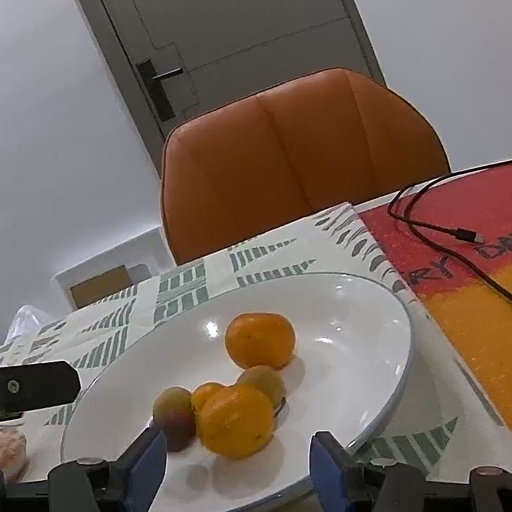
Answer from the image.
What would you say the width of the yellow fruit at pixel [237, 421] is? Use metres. 0.039 m.
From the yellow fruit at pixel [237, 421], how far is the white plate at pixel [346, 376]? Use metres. 0.067 m.
